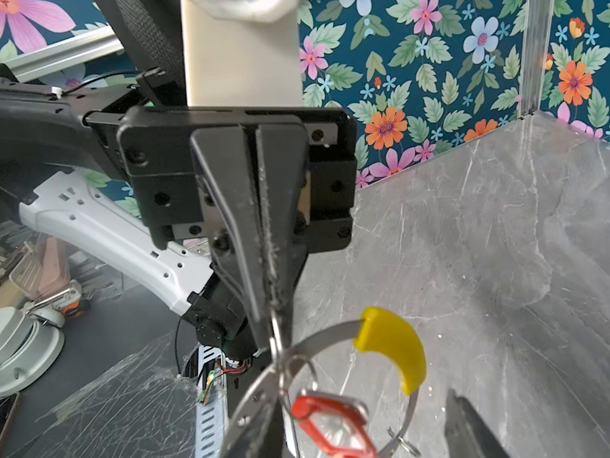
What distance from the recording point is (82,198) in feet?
1.36

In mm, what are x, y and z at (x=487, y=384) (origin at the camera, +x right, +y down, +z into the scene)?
(225, 180, 384)

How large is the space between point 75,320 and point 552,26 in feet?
3.71

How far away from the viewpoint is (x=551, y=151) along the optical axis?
0.61 m

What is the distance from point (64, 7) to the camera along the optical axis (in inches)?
21.60

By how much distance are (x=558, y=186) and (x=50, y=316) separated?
3.181 feet

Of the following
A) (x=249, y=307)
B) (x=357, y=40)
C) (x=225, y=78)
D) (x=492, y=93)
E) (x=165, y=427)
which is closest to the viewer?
(x=249, y=307)

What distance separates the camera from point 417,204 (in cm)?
64.3

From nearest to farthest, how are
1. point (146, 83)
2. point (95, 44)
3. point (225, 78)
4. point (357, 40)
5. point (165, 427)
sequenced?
point (225, 78), point (146, 83), point (165, 427), point (95, 44), point (357, 40)

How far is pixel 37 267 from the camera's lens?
0.81 metres

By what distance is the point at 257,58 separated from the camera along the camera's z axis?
0.506 ft

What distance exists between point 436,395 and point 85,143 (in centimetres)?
42.6

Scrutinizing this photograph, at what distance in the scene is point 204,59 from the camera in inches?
5.98

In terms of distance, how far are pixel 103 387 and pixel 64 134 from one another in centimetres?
45.9

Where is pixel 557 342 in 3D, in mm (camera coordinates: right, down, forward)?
(323, 137, 382)

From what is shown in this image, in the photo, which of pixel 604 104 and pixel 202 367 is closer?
pixel 202 367

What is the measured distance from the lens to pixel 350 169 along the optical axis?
0.17 m

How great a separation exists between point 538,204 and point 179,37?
0.59m

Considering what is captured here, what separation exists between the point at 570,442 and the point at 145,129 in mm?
456

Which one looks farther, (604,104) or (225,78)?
(604,104)

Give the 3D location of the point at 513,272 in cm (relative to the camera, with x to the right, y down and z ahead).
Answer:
(31.9, 6.3, 46.8)

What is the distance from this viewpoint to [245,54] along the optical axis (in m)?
0.15
